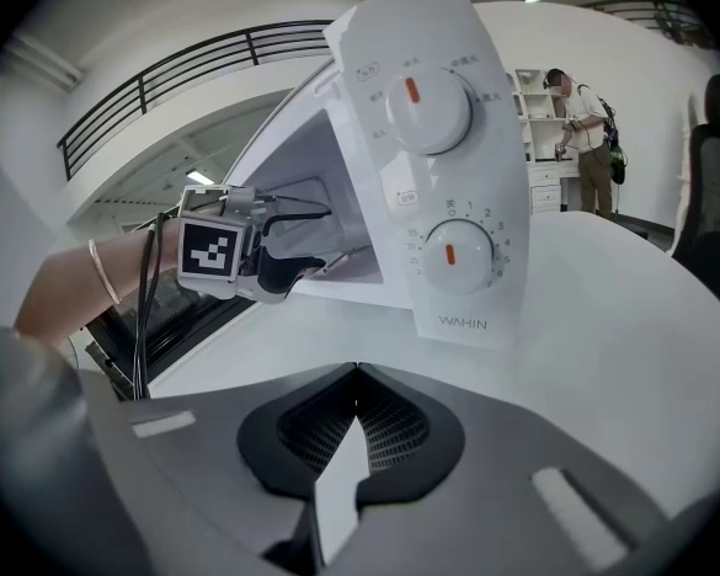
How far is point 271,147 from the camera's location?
158 mm

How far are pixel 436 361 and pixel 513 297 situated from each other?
3.81 inches

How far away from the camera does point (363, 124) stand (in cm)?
8.0

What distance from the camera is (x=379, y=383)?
86mm

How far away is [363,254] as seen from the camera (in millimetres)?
310

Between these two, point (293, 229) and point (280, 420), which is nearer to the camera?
point (280, 420)

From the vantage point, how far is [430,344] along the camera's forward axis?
6.96 inches

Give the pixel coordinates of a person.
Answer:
(584, 116)

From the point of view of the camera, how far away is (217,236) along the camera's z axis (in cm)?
12.8

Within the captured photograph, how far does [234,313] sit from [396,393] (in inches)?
14.80

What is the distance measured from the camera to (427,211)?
0.303 ft

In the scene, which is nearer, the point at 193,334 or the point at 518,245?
the point at 518,245

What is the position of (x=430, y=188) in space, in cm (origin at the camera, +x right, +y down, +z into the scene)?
(3.6, -5.1, 8.5)

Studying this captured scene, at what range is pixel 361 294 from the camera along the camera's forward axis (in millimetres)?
224

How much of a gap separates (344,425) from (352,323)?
0.501 ft

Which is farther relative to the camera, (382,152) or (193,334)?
(193,334)

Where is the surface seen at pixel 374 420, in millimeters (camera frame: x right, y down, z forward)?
(8, 72, 90)

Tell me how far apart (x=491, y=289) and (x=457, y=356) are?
8.7cm

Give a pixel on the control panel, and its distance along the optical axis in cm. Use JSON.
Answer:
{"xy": [442, 176], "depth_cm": 7.7}
